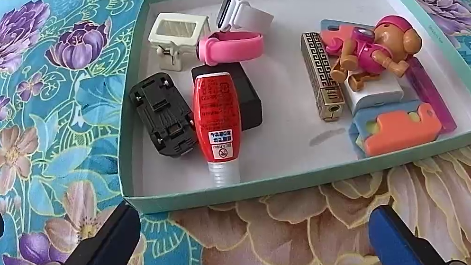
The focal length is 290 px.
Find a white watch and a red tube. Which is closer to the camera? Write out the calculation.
White watch: at (236, 13), depth ≈ 22.4 cm
Red tube: at (215, 97), depth ≈ 16.7 cm
Comparison: 16.7 < 22.4
Closer to the camera: red tube
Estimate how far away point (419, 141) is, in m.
0.18
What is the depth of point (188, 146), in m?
0.19
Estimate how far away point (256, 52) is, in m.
0.22
